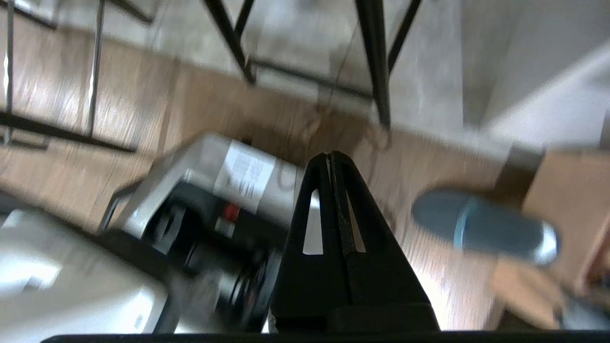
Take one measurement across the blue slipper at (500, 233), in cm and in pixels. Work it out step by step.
Real size: about 28.6 cm
Opposite edges: (414, 203), (557, 253)
Size in the image = sqrt((557 - 414)^2 + (253 - 203)^2) = 151 px
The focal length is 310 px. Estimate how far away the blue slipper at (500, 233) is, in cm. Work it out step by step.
Depth = focal length * real size / size in the image = 310 * 28.6 / 151 = 58.7 cm
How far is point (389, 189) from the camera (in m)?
0.772
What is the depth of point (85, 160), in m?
0.998
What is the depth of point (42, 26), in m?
1.047
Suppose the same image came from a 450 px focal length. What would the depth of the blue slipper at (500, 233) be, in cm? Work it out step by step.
Depth = focal length * real size / size in the image = 450 * 28.6 / 151 = 85.2 cm
